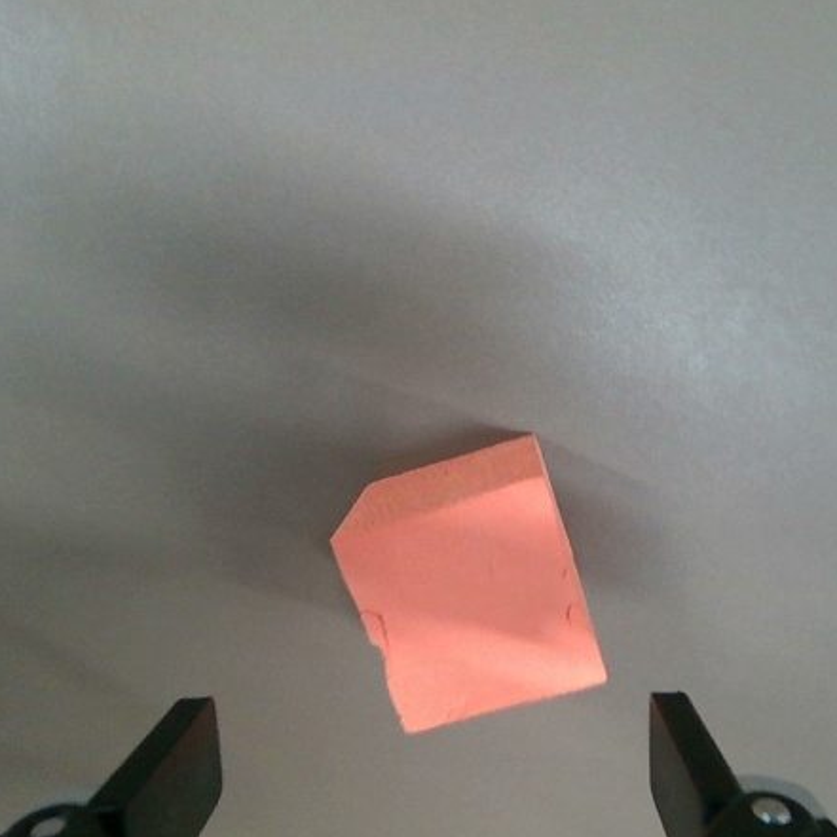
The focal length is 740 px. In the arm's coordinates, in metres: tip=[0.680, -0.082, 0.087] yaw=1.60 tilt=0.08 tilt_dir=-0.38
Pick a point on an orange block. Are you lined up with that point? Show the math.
Orange block: at (452, 553)
Spot straight below the gripper: (448, 640)
Error right in the image ≈ 0.002 m
Error up in the image ≈ 0.026 m
Image right, in the arm's axes = (cos(yaw), sin(yaw)) = (cos(1.60), sin(1.60)) = (-0.029, 1.000)
Image up, in the arm's axes = (-sin(yaw), cos(yaw)) = (-1.000, -0.029)
Move = error right × image right + error up × image up = 0.002 × (-0.029, 1.000) + 0.026 × (-1.000, -0.029) = (-0.026, 0.001) m
Target = tip + move = (0.680, -0.082) + (-0.026, 0.001) = (0.654, -0.081) m
Length of the move = √((-0.026)² + 0.001²) = 0.026 m
Lined up (within 0.02 m)? 0.026 ≥ 0.02, so no
